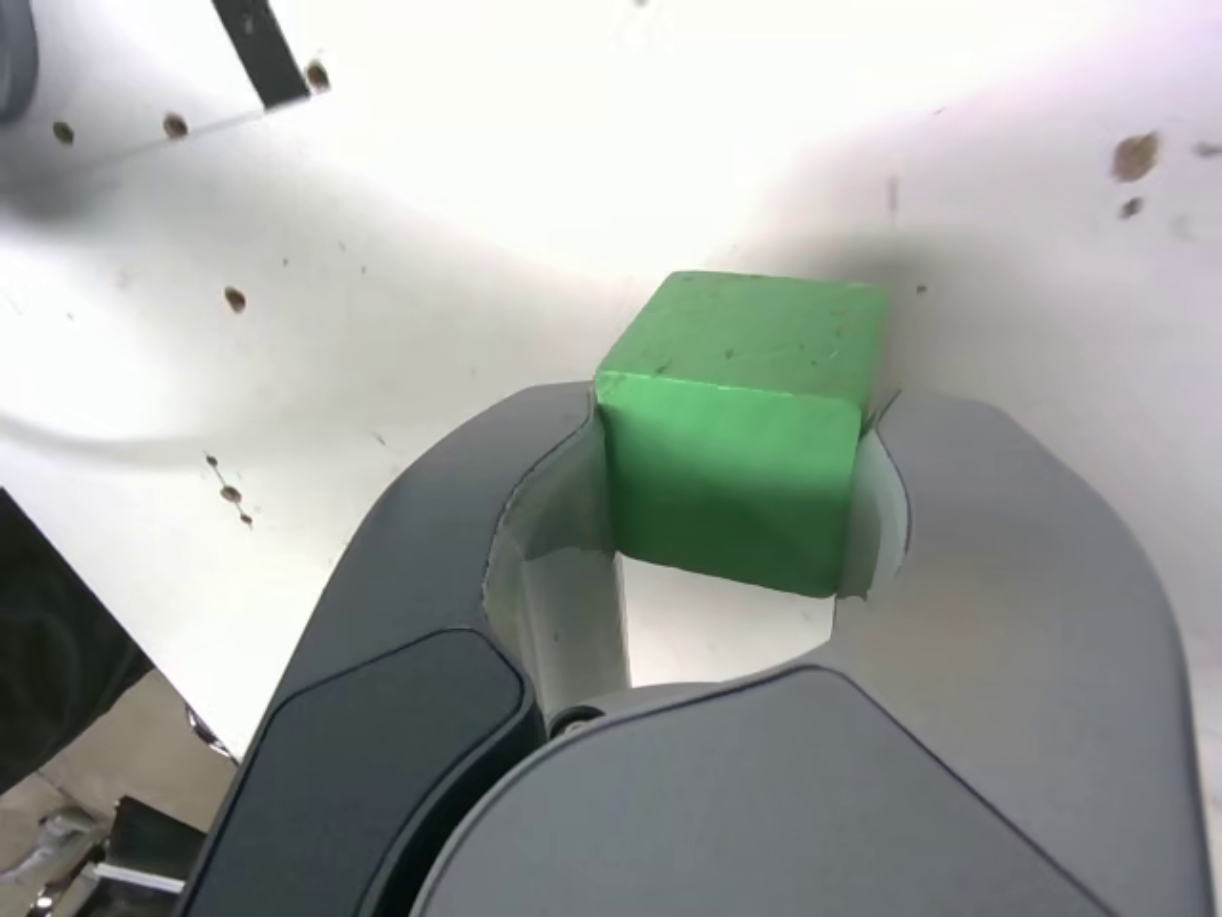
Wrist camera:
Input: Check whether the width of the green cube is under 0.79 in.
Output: no
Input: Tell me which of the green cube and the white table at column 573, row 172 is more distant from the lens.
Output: white table
